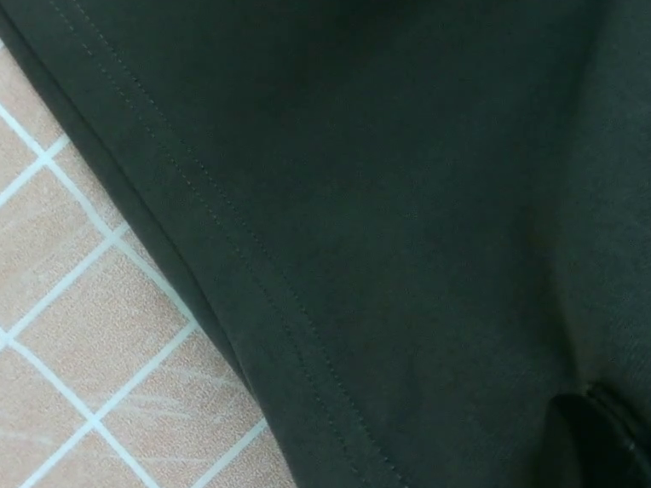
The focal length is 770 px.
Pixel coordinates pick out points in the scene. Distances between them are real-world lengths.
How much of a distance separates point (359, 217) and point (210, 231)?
0.049m

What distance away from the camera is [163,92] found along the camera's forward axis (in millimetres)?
249

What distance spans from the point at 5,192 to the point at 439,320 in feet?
0.497

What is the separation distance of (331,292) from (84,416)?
0.096m

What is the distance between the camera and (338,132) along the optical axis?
0.760 feet

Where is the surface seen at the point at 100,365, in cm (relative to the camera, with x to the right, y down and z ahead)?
(-7.5, 4.1, 25.5)

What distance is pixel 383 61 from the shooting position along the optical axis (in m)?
0.231

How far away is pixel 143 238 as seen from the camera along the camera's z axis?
248 millimetres

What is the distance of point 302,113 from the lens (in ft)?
0.775

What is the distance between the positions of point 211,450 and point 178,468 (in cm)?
1.3

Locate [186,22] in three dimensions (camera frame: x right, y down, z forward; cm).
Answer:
(-4.4, -7.1, 24.8)

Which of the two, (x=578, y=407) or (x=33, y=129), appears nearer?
(x=578, y=407)

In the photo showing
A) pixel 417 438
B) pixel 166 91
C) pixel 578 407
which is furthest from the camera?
pixel 166 91

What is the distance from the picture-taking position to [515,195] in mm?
217

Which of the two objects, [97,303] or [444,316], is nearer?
[444,316]

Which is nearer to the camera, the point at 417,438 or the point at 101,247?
the point at 417,438

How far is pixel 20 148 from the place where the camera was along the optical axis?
0.260 m

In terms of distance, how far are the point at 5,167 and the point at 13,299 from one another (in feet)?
0.146

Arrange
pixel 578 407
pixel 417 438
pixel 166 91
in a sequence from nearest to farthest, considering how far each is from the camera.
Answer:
1. pixel 578 407
2. pixel 417 438
3. pixel 166 91

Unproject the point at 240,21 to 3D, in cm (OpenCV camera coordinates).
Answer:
(-2.7, -7.0, 24.4)

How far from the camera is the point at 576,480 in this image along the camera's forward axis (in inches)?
3.49

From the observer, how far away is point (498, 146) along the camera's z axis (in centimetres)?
22.1

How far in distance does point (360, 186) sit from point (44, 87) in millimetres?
113
